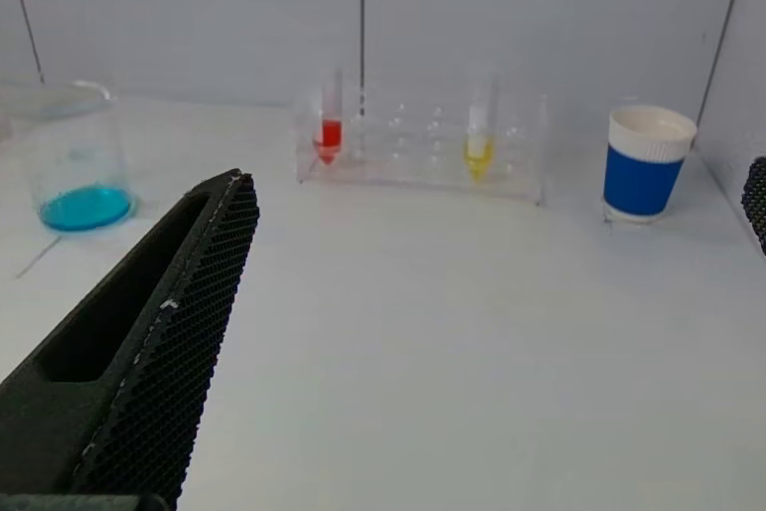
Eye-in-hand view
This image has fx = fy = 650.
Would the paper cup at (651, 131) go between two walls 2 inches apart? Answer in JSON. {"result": false}
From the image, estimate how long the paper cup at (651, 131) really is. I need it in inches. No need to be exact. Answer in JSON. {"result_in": 4}
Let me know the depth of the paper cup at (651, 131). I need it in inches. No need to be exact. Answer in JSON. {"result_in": 24}
